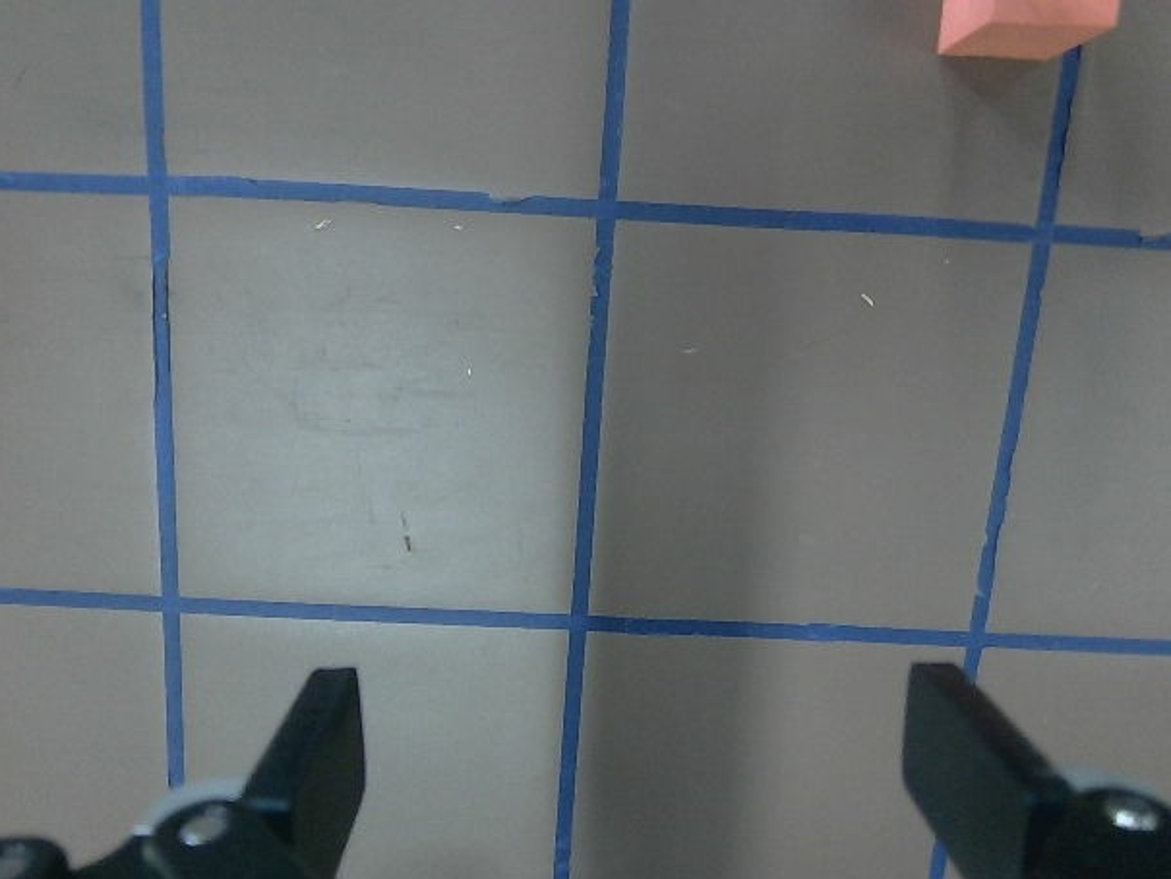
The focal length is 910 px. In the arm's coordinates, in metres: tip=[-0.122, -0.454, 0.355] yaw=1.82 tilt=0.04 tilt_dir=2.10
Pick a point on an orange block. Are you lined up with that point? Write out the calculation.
Orange block: at (1036, 30)
Where the gripper would land: (578, 407)
Error right in the image ≈ 0.216 m
Error up in the image ≈ 0.181 m
Image right, in the arm's axes = (cos(yaw), sin(yaw)) = (cos(1.82), sin(1.82)) = (-0.247, 0.969)
Image up, in the arm's axes = (-sin(yaw), cos(yaw)) = (-0.969, -0.247)
Move = error right × image right + error up × image up = 0.216 × (-0.247, 0.969) + 0.181 × (-0.969, -0.247) = (-0.229, 0.165) m
New position = tip + move = (-0.122, -0.454) + (-0.229, 0.165) = (-0.351, -0.289) m
Distance to move = √((-0.229)² + 0.165²) = 0.282 m
Lined up (within 0.02 m)? 0.282 ≥ 0.02, so no
